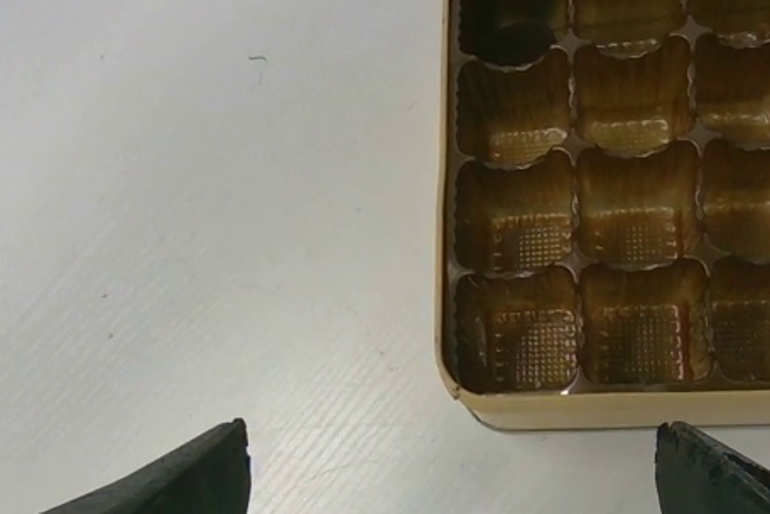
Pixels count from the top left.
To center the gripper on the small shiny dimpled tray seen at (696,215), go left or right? Right.
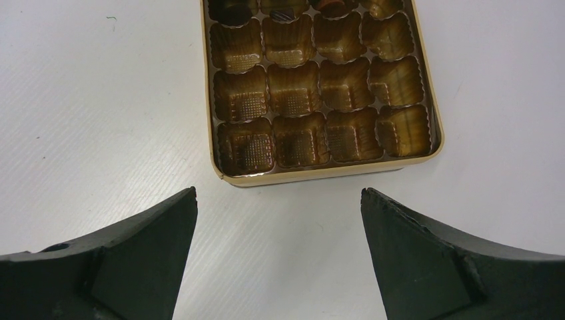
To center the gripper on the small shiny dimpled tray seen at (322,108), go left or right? Right.
